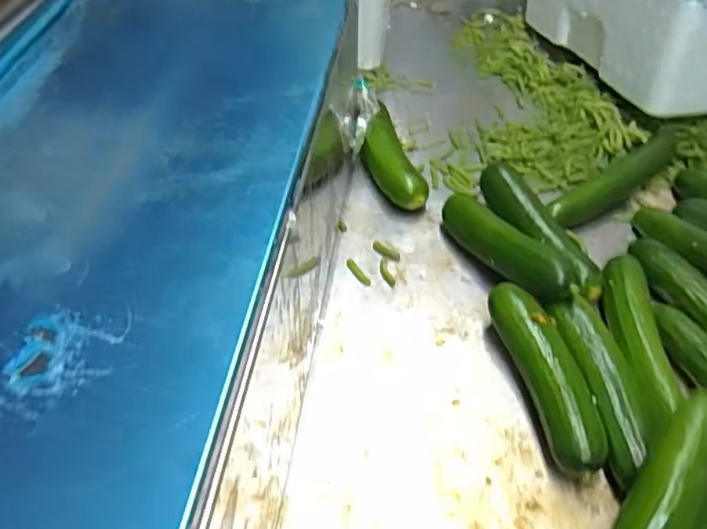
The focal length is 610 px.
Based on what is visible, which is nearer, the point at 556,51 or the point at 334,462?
the point at 334,462

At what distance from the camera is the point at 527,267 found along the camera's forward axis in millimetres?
416

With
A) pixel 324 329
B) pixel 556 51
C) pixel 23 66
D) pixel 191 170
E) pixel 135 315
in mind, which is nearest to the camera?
pixel 135 315

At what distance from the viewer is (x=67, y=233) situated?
250mm

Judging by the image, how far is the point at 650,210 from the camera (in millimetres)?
485

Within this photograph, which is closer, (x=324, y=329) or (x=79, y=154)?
(x=79, y=154)

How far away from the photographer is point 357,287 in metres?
0.455

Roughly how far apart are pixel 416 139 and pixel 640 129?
0.197m

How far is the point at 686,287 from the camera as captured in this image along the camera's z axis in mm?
416

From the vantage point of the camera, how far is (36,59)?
344mm

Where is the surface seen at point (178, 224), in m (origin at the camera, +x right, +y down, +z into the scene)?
(-0.073, -0.017, 0.255)

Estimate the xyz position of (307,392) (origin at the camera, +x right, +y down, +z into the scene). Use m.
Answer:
(-0.030, 0.082, 0.391)

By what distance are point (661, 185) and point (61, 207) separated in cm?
47.4

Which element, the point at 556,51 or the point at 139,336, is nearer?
the point at 139,336

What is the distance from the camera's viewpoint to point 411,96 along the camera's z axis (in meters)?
0.640

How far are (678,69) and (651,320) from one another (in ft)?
0.751

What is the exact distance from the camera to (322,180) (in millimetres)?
541

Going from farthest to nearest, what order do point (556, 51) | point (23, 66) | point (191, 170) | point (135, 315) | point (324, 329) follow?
point (556, 51), point (324, 329), point (23, 66), point (191, 170), point (135, 315)

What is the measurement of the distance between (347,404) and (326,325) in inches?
2.59

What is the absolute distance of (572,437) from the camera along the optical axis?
13.33 inches

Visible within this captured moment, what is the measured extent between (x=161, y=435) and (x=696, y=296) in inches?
14.43

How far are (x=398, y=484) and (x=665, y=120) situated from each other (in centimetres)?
39.4

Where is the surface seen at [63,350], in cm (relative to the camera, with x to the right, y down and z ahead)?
(-10.0, 3.0, 21.0)
